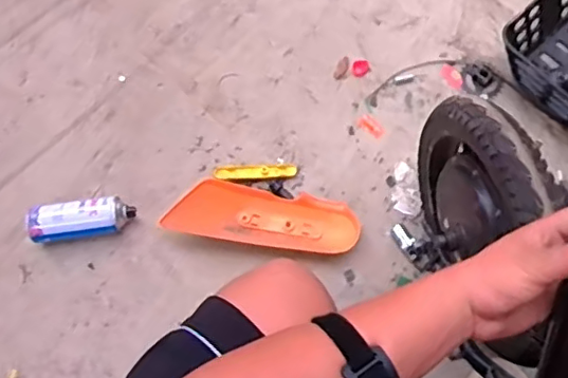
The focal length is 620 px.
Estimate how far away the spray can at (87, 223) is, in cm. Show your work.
Edge pixels: (26, 226), (136, 210)
Physical size ≈ 19.6 cm
Size in pixels = √((136 − 26)² + (226 − 210)²) = 111 px
Distance from the camera = focal length × physical size ÷ size in pixels = 620 × 19.6 ÷ 111 = 109.5 cm
